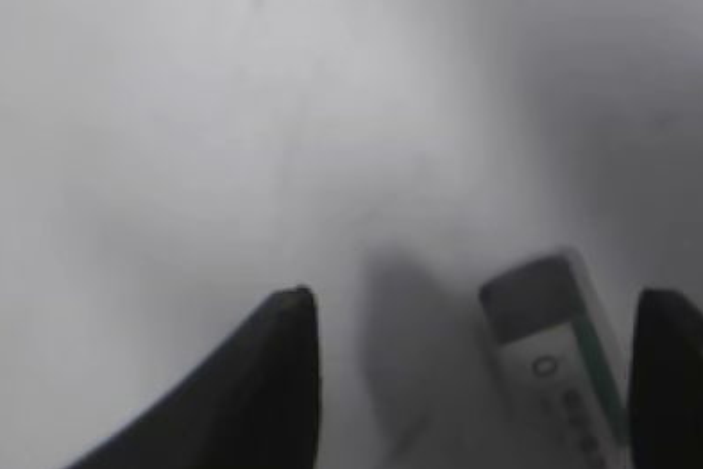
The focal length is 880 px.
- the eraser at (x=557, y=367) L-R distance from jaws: 14 millimeters to the right
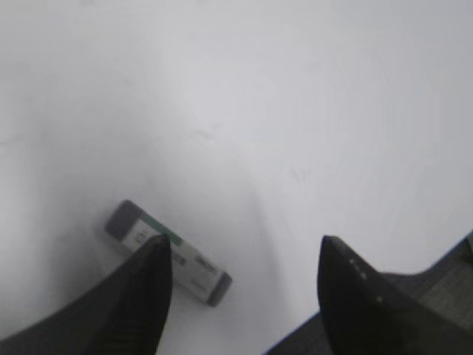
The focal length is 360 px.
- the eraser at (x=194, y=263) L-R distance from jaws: 21 millimeters to the left
